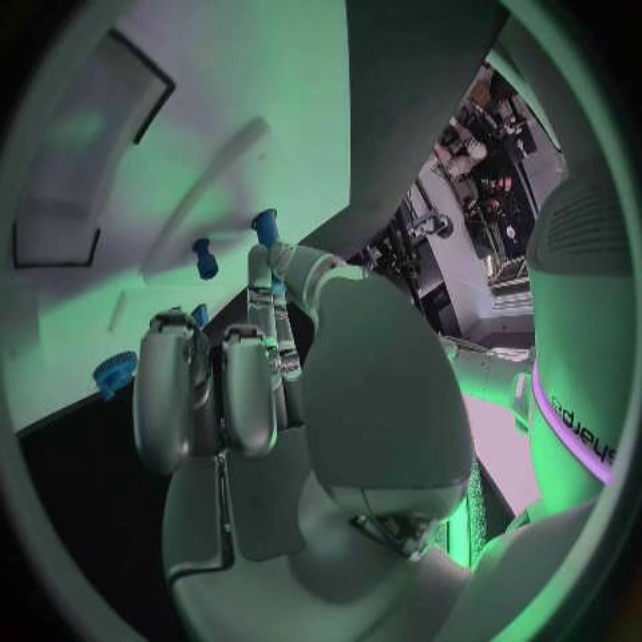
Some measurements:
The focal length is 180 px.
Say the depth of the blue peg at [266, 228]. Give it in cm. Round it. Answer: 12 centimetres.
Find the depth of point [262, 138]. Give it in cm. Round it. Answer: 7 centimetres.
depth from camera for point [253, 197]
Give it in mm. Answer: 107 millimetres.
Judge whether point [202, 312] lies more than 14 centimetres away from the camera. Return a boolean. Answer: True
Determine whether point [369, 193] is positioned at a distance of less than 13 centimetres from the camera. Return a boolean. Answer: False
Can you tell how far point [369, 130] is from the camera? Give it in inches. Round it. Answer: 4 inches.
